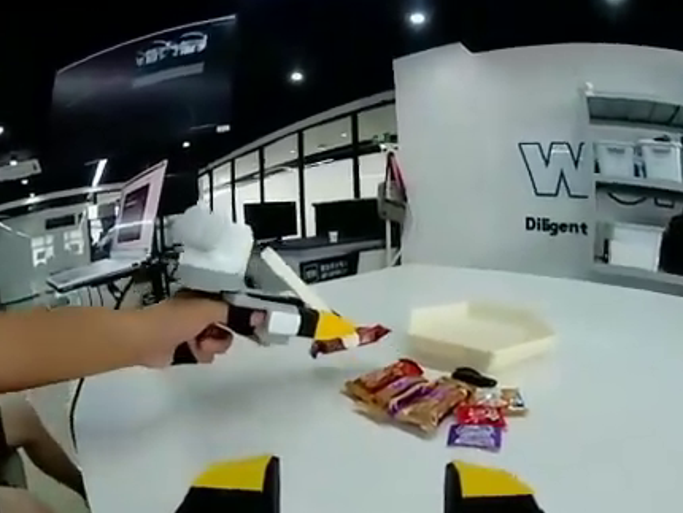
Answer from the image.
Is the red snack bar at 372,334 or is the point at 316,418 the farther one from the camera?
That would be the red snack bar at 372,334.
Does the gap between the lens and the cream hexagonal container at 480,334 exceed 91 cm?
no
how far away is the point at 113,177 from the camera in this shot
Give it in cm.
About 442.8 cm from the camera.
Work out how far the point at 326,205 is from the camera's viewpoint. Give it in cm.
Around 361.2 cm.
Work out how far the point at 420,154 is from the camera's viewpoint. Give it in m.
Depth: 2.812 m.
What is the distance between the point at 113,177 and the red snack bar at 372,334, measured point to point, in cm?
Straight line: 572.4 cm.
